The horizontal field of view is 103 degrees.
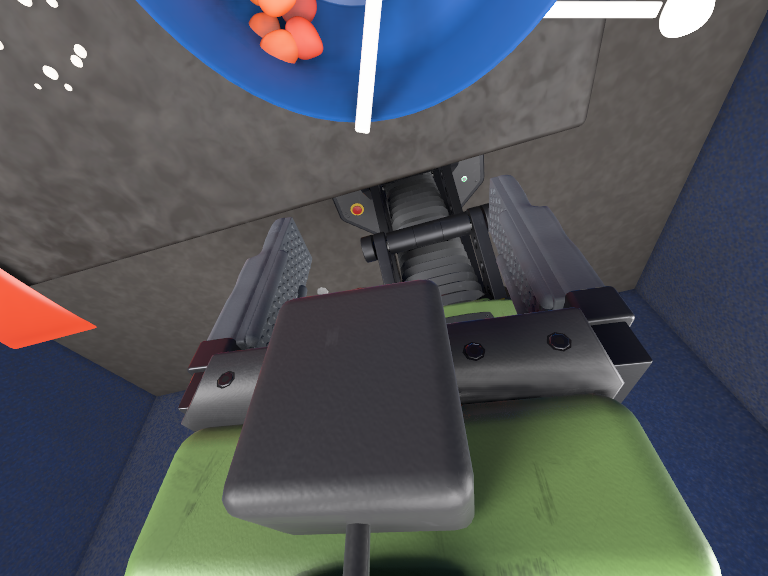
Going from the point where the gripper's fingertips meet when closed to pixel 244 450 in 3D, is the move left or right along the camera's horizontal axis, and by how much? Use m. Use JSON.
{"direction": "left", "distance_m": 0.022}

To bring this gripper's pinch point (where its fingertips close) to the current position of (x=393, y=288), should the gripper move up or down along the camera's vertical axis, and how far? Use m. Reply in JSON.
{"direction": "down", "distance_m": 0.033}

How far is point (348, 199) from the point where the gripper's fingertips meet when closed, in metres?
0.954

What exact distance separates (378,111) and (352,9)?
140mm

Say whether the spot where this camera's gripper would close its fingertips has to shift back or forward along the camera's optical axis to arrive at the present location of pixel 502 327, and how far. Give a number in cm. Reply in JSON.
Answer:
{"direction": "back", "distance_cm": 8.4}

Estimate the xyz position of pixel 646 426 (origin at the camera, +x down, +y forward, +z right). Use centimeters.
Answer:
(65.0, 144.1, 123.1)

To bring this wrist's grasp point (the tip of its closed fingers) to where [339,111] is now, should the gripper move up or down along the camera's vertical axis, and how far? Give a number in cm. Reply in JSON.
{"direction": "up", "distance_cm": 15.8}

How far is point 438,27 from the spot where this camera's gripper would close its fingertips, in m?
0.338

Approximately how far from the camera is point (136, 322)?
5.737ft

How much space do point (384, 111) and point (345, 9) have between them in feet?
0.470

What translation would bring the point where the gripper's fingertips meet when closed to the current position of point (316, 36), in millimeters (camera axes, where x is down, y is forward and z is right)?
(-238, 176, -77)

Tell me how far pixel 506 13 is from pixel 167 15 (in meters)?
0.317

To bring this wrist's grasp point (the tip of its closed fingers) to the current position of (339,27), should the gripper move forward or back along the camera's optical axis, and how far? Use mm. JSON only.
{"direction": "forward", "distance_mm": 207}

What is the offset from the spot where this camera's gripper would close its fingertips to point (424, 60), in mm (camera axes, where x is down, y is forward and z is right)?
(-228, 198, 43)

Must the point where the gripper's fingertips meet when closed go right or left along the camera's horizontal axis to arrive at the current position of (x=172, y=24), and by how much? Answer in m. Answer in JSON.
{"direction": "left", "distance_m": 0.190}

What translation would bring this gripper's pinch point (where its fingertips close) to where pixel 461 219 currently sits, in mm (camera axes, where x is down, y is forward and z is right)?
(-93, 412, 139)

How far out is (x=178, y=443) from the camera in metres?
2.016

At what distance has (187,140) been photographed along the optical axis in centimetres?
45.2

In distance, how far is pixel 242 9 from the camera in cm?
32.7

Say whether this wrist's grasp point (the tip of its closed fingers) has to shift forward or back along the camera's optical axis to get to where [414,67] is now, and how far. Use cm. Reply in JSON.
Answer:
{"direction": "forward", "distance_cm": 19.9}
